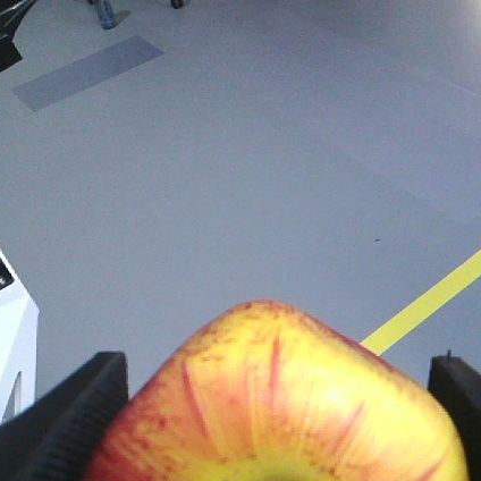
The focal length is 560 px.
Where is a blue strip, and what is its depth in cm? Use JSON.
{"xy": [112, 61], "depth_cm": 244.9}
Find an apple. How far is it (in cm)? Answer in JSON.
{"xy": [273, 433], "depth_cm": 8.8}
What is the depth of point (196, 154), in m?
1.931
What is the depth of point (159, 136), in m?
2.028
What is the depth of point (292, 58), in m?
2.313
